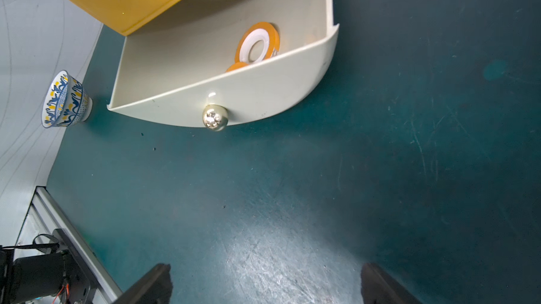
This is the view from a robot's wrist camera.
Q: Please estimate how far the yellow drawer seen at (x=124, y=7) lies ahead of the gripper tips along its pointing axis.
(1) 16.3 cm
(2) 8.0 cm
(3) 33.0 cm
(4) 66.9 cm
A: (1)
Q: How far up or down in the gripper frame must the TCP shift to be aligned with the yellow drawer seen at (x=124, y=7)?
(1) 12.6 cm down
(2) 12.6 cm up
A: (2)
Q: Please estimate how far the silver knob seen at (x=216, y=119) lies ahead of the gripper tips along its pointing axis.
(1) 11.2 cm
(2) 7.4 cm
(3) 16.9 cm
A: (1)
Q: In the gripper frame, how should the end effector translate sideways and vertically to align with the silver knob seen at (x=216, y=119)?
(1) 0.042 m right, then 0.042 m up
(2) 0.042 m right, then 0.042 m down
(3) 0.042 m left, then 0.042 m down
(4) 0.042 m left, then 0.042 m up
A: (4)
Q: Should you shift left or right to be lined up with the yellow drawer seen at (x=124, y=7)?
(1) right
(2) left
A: (2)
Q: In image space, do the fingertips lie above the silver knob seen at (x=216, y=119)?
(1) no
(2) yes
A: (1)
